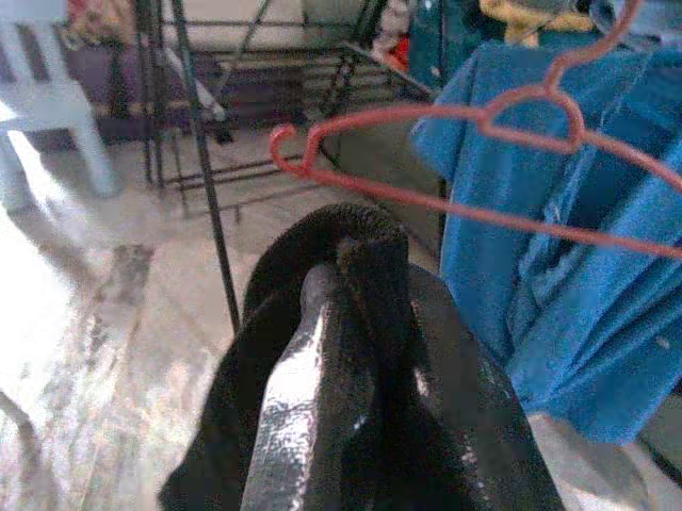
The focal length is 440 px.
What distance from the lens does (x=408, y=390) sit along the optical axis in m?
0.062

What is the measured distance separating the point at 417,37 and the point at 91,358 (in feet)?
3.632

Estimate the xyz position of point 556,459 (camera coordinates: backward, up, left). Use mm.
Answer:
(-916, -426, -441)

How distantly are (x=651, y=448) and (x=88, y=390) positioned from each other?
119.6cm

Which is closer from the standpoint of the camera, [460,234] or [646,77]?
[646,77]

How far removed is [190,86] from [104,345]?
627 mm

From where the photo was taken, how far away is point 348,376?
0.061 m

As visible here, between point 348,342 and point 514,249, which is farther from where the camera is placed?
point 514,249

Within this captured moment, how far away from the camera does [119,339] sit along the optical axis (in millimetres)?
1001

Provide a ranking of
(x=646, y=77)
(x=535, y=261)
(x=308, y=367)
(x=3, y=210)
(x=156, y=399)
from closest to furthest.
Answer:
(x=308, y=367), (x=646, y=77), (x=535, y=261), (x=156, y=399), (x=3, y=210)

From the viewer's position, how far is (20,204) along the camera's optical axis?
1301 millimetres

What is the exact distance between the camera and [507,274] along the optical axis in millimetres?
656

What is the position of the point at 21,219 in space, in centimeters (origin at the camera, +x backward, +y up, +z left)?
(-126.6, 11.0, 95.2)

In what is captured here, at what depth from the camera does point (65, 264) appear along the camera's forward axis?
1157mm

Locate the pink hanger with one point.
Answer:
(457,112)

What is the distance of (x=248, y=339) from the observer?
4.38 inches

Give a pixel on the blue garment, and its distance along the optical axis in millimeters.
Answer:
(575, 277), 562 millimeters

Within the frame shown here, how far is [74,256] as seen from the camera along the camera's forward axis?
118.1cm

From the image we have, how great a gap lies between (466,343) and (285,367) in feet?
0.092
